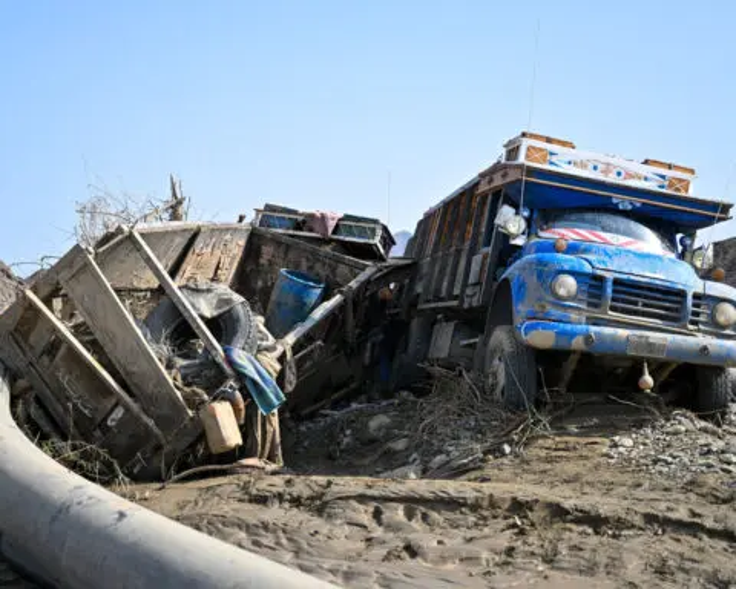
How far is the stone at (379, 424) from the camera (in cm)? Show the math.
Edge pixels: (367, 424), (390, 424)
Actual size: about 22.5 cm
Apparent size = 390 - 367 = 23 px
Focal length: about 870 px
Distance from the camera = focal length * actual size / apparent size = 870 * 22.5 / 23 = 851.1 cm
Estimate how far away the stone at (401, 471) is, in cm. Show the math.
Edge pixels: (381, 474), (421, 473)
Actual size: about 31.3 cm
Apparent size = sqrt((421 - 381)^2 + (474 - 473)^2) = 40 px
Distance from the camera = focal length * actual size / apparent size = 870 * 31.3 / 40 = 680.8 cm
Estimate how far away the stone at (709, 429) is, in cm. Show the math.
Edge pixels: (699, 425), (723, 434)
Actual size: about 19.4 cm
Apparent size = sqrt((723 - 699)^2 + (434 - 425)^2) = 26 px
Distance from the camera = focal length * actual size / apparent size = 870 * 19.4 / 26 = 649.2 cm
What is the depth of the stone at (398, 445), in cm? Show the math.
Edge pixels: (387, 448), (409, 441)
Actual size: about 20.8 cm
Apparent size = sqrt((409 - 387)^2 + (448 - 441)^2) = 23 px
Distance from the camera = focal length * actual size / apparent size = 870 * 20.8 / 23 = 786.8 cm
